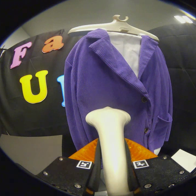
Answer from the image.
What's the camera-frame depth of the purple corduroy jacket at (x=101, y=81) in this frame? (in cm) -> 21.7 centimeters.
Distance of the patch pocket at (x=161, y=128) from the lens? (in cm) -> 25.1 centimeters.
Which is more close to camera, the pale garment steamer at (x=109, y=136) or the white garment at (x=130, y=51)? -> The pale garment steamer.
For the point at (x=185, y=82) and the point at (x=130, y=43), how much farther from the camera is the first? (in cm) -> 16.2 centimeters.
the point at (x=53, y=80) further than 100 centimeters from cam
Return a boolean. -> False
